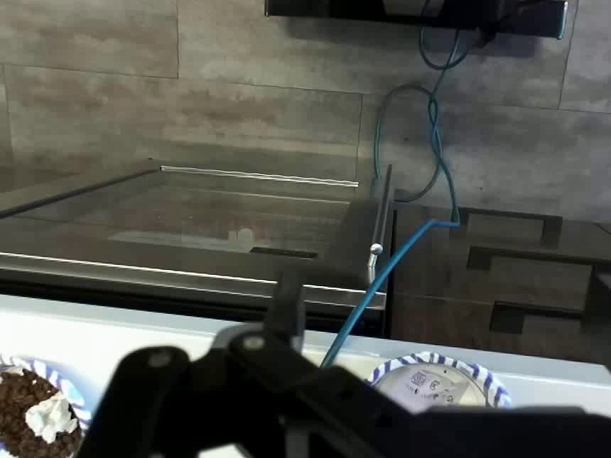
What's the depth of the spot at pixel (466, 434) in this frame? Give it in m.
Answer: Its depth is about 0.087 m.
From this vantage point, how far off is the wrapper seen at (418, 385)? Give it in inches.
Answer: Depth: 18.0 in.
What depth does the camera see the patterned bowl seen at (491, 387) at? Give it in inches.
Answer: Roughly 17.0 in.
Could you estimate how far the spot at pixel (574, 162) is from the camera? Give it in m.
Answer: 1.467 m.
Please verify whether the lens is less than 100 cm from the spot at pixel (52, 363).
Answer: yes
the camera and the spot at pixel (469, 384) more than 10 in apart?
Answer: yes
